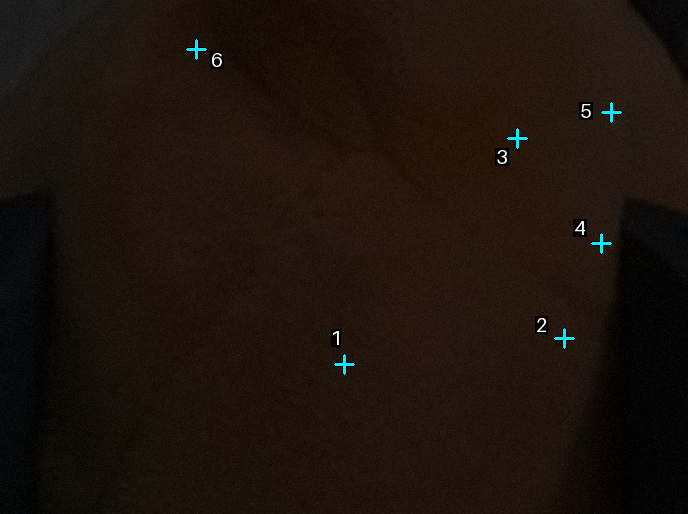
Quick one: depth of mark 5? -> 9.3 cm
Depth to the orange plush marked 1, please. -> 8.3 cm
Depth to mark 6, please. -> 9.0 cm
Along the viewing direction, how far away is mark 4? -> 9.0 cm
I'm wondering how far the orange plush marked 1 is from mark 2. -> 1.7 cm
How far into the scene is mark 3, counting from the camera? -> 8.9 cm
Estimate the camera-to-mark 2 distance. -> 8.8 cm
